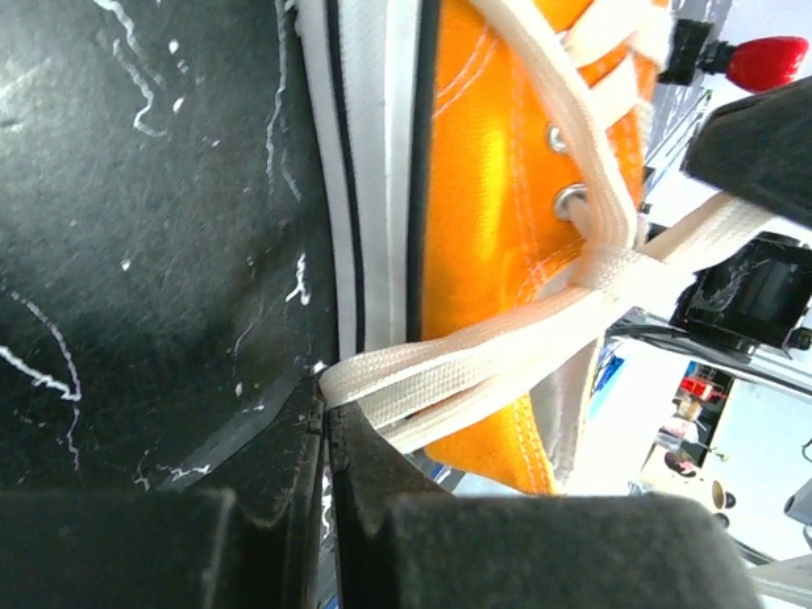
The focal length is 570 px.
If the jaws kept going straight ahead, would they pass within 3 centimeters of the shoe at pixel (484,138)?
No
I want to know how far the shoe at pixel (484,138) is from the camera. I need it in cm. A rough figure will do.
11 centimeters
